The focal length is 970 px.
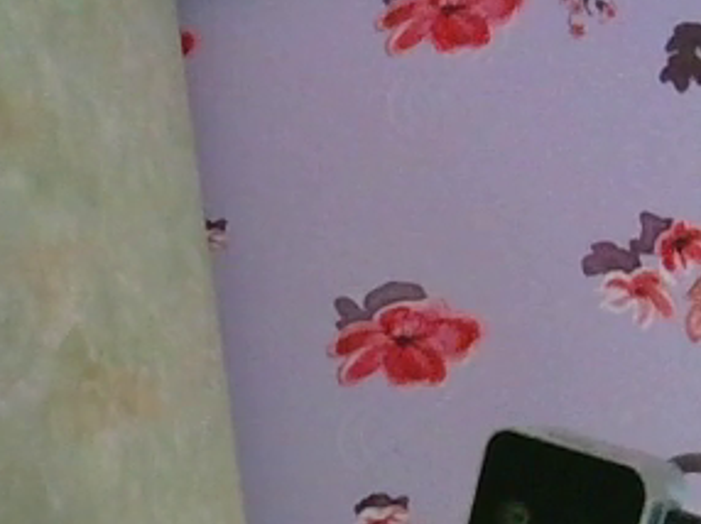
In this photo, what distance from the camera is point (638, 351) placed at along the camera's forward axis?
0.743m

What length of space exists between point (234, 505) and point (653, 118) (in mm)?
438

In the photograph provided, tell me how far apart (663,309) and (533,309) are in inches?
3.73

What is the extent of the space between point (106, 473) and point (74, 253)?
0.108 m

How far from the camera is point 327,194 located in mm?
801

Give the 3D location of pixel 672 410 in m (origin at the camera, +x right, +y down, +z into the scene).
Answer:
(0.238, 0.111, 0.729)

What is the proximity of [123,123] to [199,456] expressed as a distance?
0.695 feet

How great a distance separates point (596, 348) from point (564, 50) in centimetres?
24.0

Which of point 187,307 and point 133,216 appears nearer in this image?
point 133,216

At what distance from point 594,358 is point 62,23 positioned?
454 millimetres

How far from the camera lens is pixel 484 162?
31.20 inches

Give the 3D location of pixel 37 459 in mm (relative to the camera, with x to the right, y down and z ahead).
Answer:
(-125, 79, 371)

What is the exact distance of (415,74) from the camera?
0.817 m

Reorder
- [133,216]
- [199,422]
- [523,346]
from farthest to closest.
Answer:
[523,346]
[199,422]
[133,216]

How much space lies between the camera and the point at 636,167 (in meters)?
0.777

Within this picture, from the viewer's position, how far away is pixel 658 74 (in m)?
0.793

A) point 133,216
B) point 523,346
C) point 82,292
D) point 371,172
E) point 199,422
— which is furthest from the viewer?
point 371,172

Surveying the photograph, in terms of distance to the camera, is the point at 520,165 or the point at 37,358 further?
the point at 520,165

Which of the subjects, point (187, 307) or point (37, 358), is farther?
point (187, 307)

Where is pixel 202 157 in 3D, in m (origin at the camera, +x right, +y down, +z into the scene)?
(-0.126, -0.087, 0.824)

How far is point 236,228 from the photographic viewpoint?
80.4cm

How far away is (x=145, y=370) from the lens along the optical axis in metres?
0.530

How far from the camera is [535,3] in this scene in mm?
819
